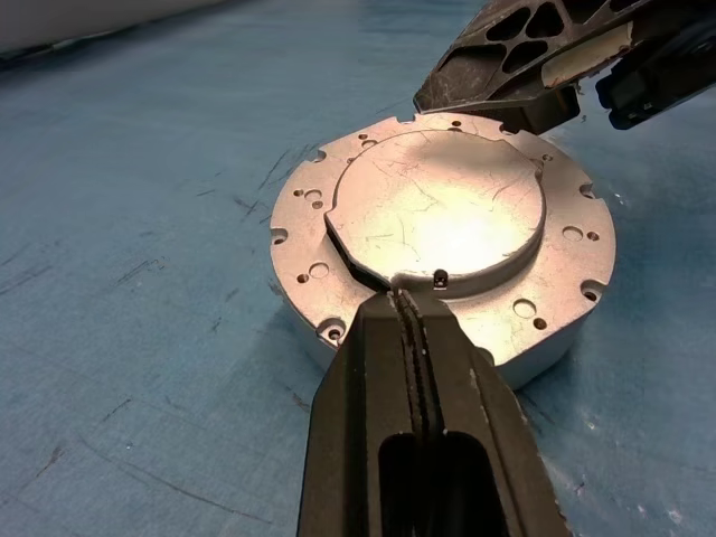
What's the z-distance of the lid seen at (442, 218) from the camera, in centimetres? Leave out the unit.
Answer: 11.8
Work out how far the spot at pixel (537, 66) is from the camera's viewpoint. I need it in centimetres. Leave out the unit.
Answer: 12.3
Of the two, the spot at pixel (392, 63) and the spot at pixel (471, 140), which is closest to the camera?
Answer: spot at pixel (471, 140)
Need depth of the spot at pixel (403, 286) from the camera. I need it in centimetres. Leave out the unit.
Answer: 10.7
